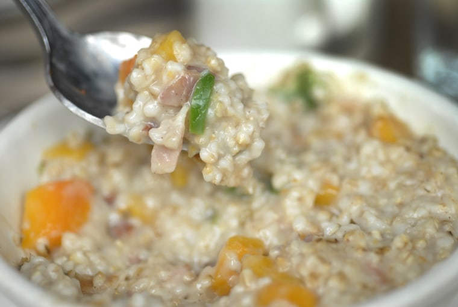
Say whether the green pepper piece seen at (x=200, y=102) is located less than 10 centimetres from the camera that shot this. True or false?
false
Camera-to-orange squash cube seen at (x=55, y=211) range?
20.1 centimetres
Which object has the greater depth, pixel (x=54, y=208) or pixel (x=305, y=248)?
pixel (x=54, y=208)
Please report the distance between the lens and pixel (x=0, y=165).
19.9 centimetres
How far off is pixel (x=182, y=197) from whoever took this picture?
21.2 centimetres
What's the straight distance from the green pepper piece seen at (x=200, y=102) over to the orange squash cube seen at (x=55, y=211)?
4.5 centimetres
